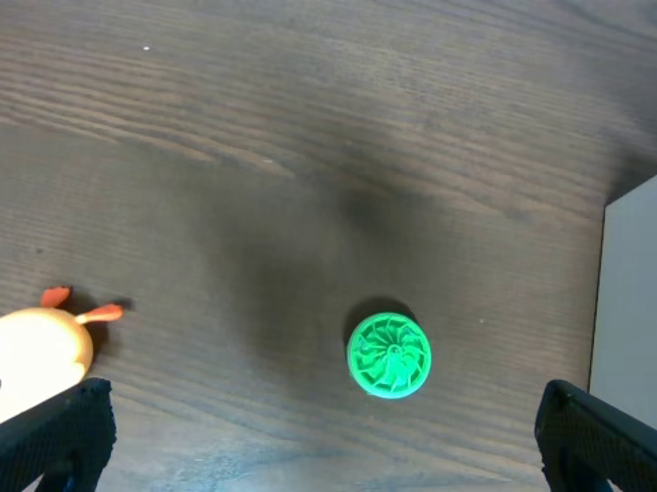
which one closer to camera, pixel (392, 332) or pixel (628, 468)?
Pixel (628, 468).
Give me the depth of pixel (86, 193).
31.9 cm.
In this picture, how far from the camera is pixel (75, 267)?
30.0 cm.
